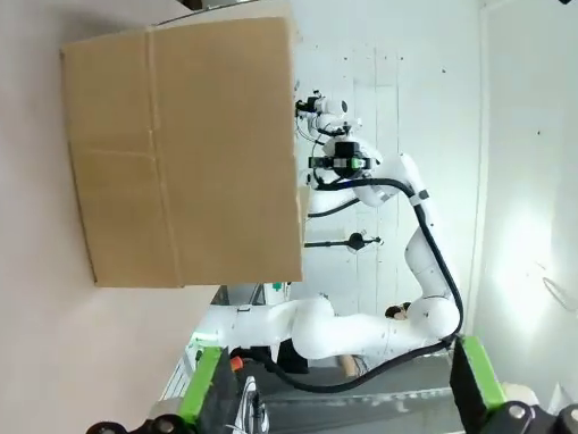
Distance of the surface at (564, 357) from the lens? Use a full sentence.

Measured from the camera, the surface at (564, 357) is 204.1 centimeters away.

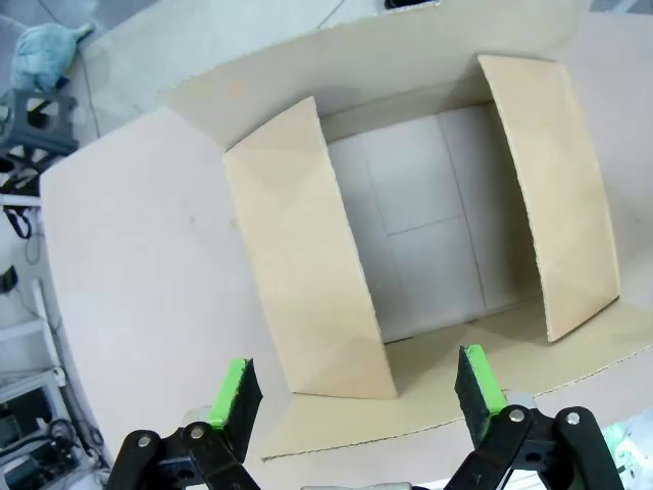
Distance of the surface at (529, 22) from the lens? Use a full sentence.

Measured from the camera, the surface at (529, 22) is 21.2 centimeters away.

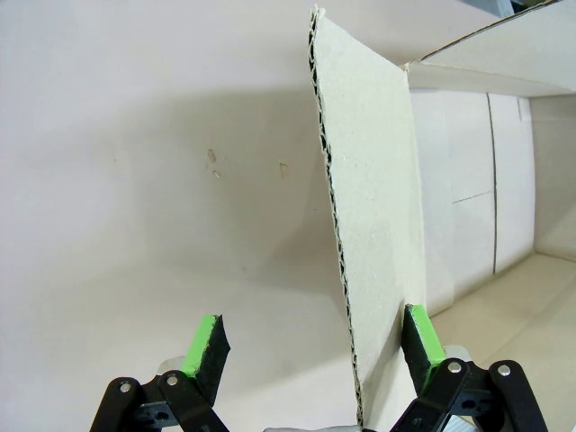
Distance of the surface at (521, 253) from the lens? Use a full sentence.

Measured from the camera, the surface at (521, 253) is 40.3 centimeters away.

